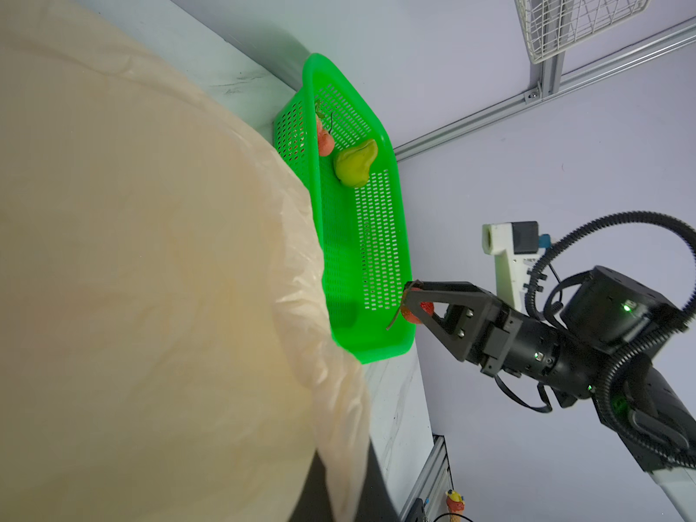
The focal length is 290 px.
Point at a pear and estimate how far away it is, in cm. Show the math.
Location: (353, 162)
Edge pixels: (335, 175), (374, 159)
Apparent size = sqrt((374 - 335)^2 + (175 - 159)^2) = 42 px
Real size ≈ 7.3 cm
Depth = focal length * real size / apparent size = 290 * 7.3 / 42 = 50.4 cm
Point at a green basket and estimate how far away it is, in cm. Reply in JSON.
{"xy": [359, 216], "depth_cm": 56.7}
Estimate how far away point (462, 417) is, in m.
0.754
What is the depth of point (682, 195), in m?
0.553
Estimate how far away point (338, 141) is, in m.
0.535
